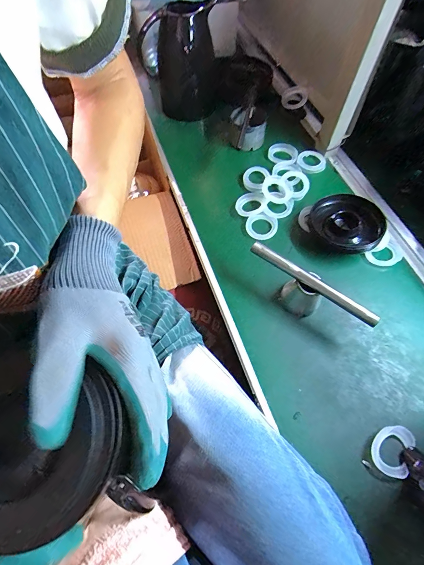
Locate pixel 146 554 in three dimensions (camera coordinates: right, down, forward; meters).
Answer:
(-0.055, 0.228, 0.262)

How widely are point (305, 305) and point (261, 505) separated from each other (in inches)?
11.26

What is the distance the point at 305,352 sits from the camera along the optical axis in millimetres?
465

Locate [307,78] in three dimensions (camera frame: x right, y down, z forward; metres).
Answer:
(0.215, -0.458, 0.706)

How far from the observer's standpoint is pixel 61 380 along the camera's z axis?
0.191 m

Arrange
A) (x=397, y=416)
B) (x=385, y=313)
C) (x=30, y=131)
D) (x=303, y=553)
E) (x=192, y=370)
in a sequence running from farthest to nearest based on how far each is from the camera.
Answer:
1. (x=385, y=313)
2. (x=397, y=416)
3. (x=192, y=370)
4. (x=303, y=553)
5. (x=30, y=131)

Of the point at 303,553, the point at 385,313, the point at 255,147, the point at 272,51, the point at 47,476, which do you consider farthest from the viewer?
the point at 272,51

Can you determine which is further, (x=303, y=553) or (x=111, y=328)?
(x=303, y=553)

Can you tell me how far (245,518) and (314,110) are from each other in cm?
77.5

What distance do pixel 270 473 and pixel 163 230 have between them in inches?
18.15

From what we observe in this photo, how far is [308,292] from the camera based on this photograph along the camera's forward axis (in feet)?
1.489

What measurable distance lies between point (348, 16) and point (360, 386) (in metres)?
0.559

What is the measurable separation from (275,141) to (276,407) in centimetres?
55.3

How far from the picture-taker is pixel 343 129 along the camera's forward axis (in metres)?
0.620

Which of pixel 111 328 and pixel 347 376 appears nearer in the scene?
pixel 111 328

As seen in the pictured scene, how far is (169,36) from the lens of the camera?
0.637 metres

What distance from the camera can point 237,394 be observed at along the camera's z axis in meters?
0.359

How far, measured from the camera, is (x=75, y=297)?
0.213 metres

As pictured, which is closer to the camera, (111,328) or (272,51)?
(111,328)

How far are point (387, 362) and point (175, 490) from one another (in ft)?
1.108

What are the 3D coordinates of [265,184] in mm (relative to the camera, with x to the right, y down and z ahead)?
(102, -187, 601)

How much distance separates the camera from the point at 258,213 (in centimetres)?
57.3

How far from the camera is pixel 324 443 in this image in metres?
0.406
